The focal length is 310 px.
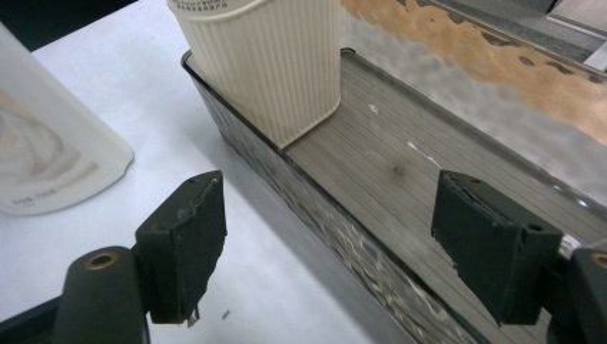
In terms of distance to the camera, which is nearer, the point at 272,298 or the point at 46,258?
the point at 272,298

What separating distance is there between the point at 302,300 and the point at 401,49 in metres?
0.204

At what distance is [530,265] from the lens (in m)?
0.067

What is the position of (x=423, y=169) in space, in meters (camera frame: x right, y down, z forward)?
(0.087, -0.002, 0.224)

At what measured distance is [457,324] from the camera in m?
0.103

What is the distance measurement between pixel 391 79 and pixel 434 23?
0.064 meters

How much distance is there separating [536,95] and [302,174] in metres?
0.157

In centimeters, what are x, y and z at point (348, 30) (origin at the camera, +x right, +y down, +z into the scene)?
(4.3, -13.0, 28.4)

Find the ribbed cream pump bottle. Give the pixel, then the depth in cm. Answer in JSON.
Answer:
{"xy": [268, 60], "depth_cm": 17.6}

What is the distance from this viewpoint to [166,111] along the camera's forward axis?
283 mm

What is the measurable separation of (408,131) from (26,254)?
0.296 meters

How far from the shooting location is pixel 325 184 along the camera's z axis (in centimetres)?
22.6

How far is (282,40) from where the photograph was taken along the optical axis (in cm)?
17.2

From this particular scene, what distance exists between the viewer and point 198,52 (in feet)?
0.549

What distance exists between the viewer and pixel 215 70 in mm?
173

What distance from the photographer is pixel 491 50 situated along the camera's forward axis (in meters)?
0.192

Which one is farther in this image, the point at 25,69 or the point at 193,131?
the point at 193,131

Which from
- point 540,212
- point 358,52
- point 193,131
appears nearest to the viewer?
point 540,212
